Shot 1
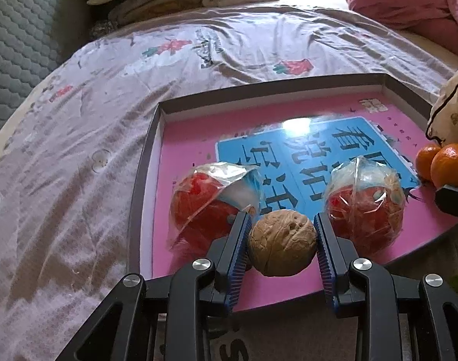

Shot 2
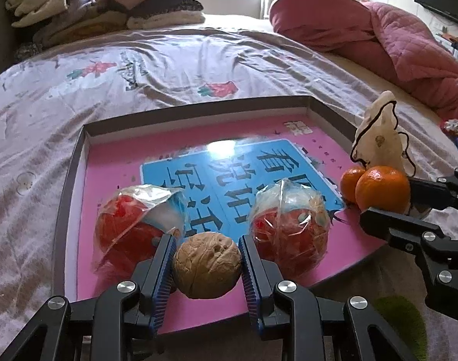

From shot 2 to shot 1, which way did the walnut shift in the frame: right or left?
right

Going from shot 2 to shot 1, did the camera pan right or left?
left

